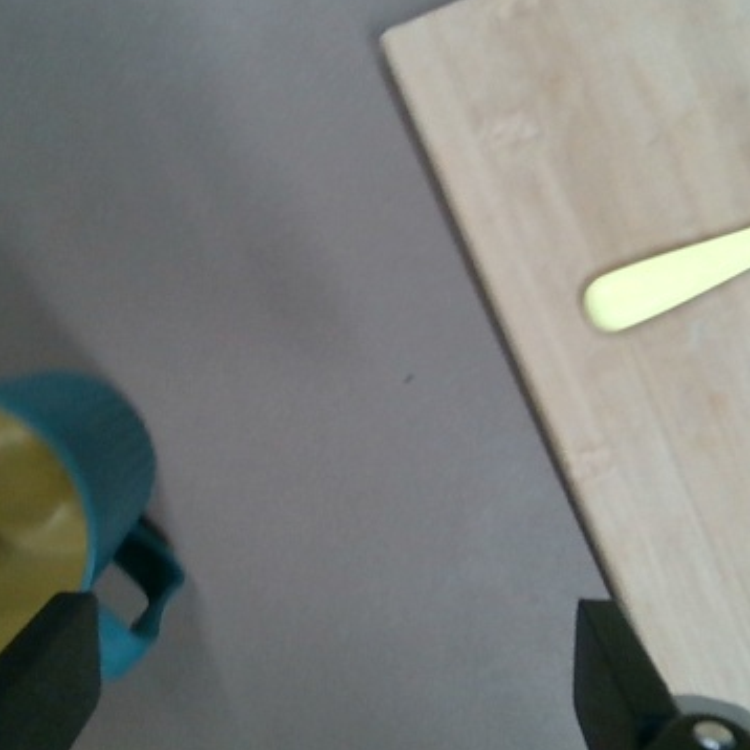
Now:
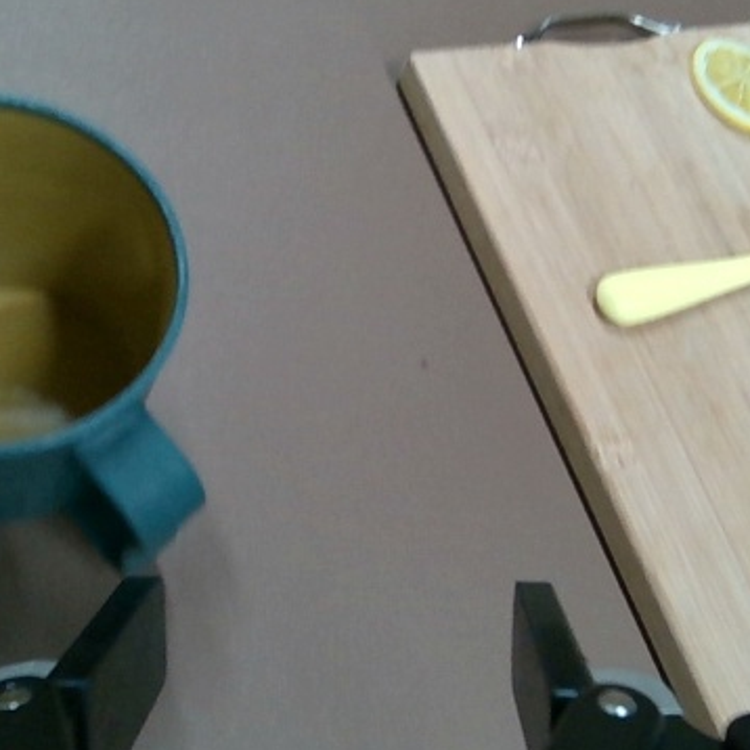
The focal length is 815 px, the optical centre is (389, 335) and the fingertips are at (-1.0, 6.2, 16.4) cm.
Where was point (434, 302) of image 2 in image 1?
[420, 313]
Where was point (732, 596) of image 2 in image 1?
[697, 580]
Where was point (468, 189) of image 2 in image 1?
[448, 193]
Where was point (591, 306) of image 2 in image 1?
[579, 312]
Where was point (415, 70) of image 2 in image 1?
[389, 54]
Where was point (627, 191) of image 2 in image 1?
[646, 152]
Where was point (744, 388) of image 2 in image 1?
out of view
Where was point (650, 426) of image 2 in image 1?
[633, 429]
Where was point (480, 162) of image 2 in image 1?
[462, 159]
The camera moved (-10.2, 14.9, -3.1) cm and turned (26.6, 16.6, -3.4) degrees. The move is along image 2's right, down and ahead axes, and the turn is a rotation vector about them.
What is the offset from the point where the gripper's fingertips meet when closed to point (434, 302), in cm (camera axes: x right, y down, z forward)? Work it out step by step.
Same point in image 1: (420, 313)
Lens distortion: small
Without the rotation = (420, 313) rotated by (-26.6, -16.6, 3.4) degrees = (154, 719)
Disparity in y = 719 − 302 = 417 px
Pixels from centre = 719 − 335 = 384 px
Depth = (focal length × move down − pixels from centre × move ahead) ÷ disparity = (815 × 14.9 − 384 × (-3.1)) ÷ 417 = (12143.5 − (-1190.4)) ÷ 417 = 13333.9 ÷ 417 = 32.0 cm
Right of the camera = (x − centre x) × depth ÷ focal length = (434 − 389) × 32.0 ÷ 815 = 1.8 cm
Down from the camera = (y − centre y) × depth ÷ focal length = (302 − 335) × 32.0 ÷ 815 = -1.3 cm
Offset = (right, down, depth) − fingertips = (1.8, -1.3, 32.0) − (-1.0, 6.2, 16.4) = (2.8, -7.5, 15.6) cm
Between the fingers? no
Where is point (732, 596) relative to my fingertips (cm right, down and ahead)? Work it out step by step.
Same point in image 1: (697, 580)
Lens distortion: small
Without the rotation = (697, 580) rotated by (-26.6, -16.6, 3.4) degrees = (465, 1080)
Disparity in y = 1080 − 596 = 484 px
Pixels from centre = 1080 − 335 = 745 px
Depth = (focal length × move down − pixels from centre × move ahead) ÷ disparity = (815 × 14.9 − 745 × (-3.1)) ÷ 484 = (12143.5 − (-2309.5)) ÷ 484 = 14453 ÷ 484 = 29.9 cm
Right of the camera = (x − centre x) × depth ÷ focal length = (732 − 389) × 29.9 ÷ 815 = 12.6 cm
Down from the camera = (y − centre y) × depth ÷ focal length = (596 − 335) × 29.9 ÷ 815 = 9.6 cm
Offset = (right, down, depth) − fingertips = (12.6, 9.6, 29.9) − (-1.0, 6.2, 16.4) = (13.6, 3.4, 13.5) cm
Between the fingers? no
